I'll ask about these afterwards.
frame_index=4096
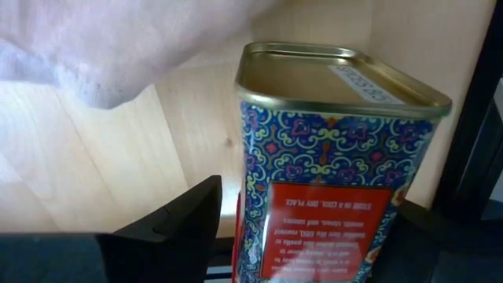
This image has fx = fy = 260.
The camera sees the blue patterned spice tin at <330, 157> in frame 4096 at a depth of 2.3 inches.
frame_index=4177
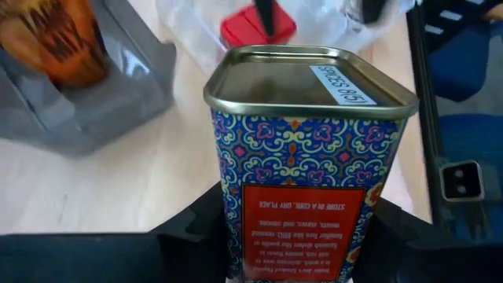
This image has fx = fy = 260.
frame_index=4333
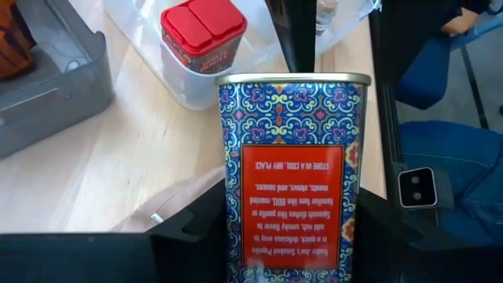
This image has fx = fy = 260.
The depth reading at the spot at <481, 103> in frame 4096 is 4.6 inches.
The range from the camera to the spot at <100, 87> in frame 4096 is 3.0 inches.
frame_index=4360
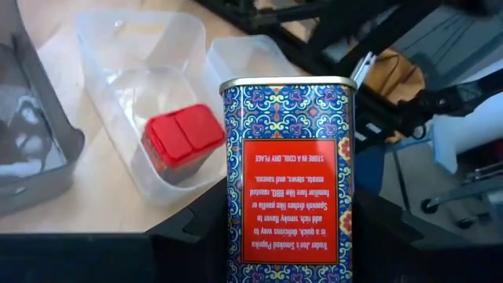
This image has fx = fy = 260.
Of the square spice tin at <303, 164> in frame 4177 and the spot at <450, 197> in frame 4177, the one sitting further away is the spot at <450, 197> in frame 4177.
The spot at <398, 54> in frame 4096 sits 4.4 inches from the camera.
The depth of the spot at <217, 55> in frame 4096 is 4.3 inches.
